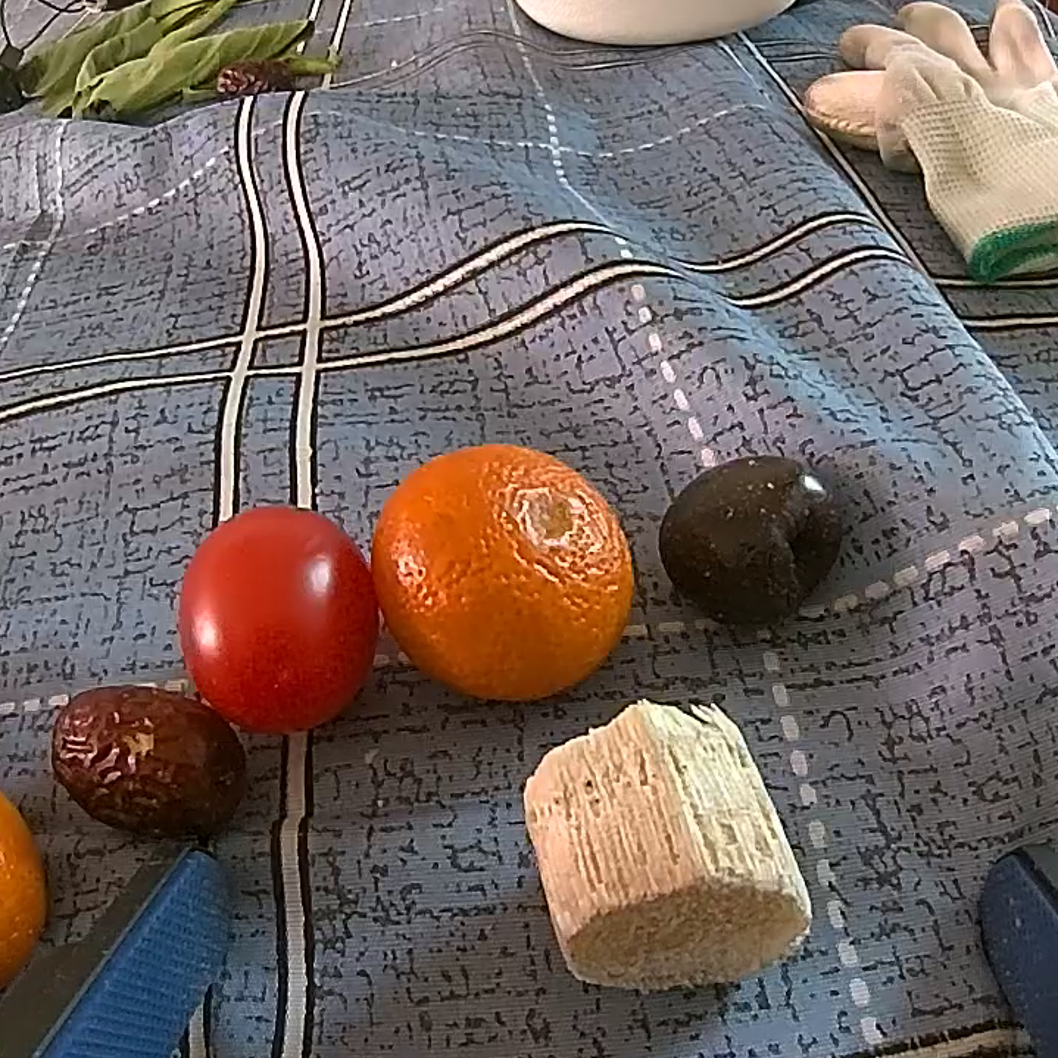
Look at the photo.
(1) Which way should the camera turn, left or right, for the dark fruit located at column 754, row 533 to leave the frame before whatever is at the centre of the current view does?
Solution: Left.
(2) If this photo were mirrored by mistake, on which side of the red tomato located at column 280, row 618 would the dark fruit located at column 754, row 533 appear, left or right?
Solution: Left.
(3) After an up-down flip of the picture, where would the red tomato located at column 280, row 618 sit relative to the pale chunk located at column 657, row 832: left or right?
Solution: Left.
